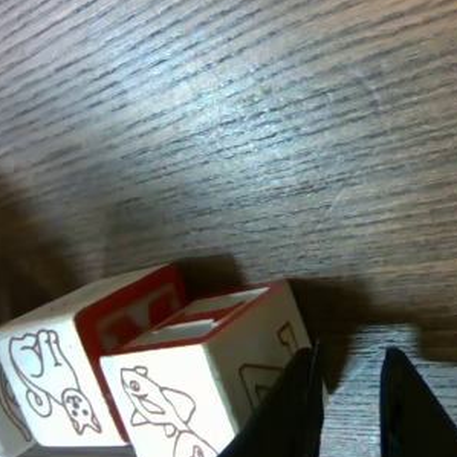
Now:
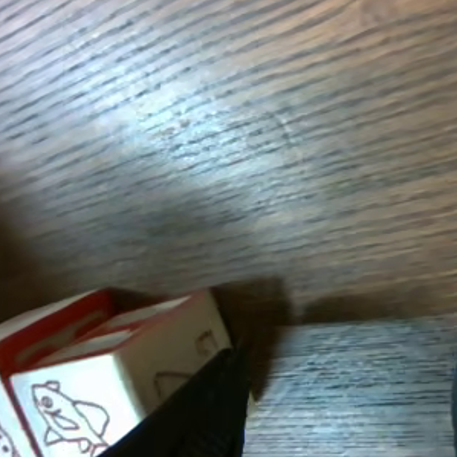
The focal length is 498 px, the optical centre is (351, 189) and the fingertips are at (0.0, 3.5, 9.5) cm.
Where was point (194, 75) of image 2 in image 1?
[279, 40]
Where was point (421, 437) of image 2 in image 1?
out of view
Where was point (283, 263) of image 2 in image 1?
[364, 237]
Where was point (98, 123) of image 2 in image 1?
[178, 89]
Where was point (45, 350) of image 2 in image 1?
[124, 323]
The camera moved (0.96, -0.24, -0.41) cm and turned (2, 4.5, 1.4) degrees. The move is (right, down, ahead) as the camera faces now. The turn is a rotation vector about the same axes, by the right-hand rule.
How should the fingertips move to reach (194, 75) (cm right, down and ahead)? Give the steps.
Same point in image 1: (279, 40)
Lens distortion: small
With the camera's turn undone = (279, 40) rotated by (-2, -4.5, -1.4) degrees = (236, 59)
Disparity in x = 236 - 194 = 42 px
Pixels from centre = 236 - 351 = -115 px
Depth = (focal length * move right - pixels from centre * move ahead) / disparity = (498 * 0.96 - (-115) * (-0.41)) / 42 = (478.08 - 47.15) / 42 = 430.93 / 42 = 10.3 cm
Right of the camera = (x - centre x) * depth / focal length = (194 - 351) * 10.3 / 498 = -3.2 cm
Down from the camera = (y - centre y) * depth / focal length = (75 - 189) * 10.3 / 498 = -2.4 cm
From the fingertips = (right, down, depth) - fingertips = (-3.2, -2.4, 10.3) - (0.0, 3.5, 9.5) = (-3.2, -5.9, 0.8) cm
Would closing now pinch that exact spot? no
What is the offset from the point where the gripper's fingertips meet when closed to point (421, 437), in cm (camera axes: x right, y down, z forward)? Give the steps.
Same point in image 1: out of view, so can't triangulate
Depth by eye: about 10.5 cm
Right of the camera = (x - centre x) * depth / focal length = (421 - 351) * 10.5 / 498 = 1.5 cm
Down from the camera = (y - centre y) * depth / focal length = (437 - 189) * 10.5 / 498 = 5.2 cm
From the fingertips = (right, down, depth) - fingertips = (1.5, 5.2, 10.5) - (0.0, 3.5, 9.5) = (1.5, 1.7, 1.0) cm
Would closing now pinch that exact spot? no
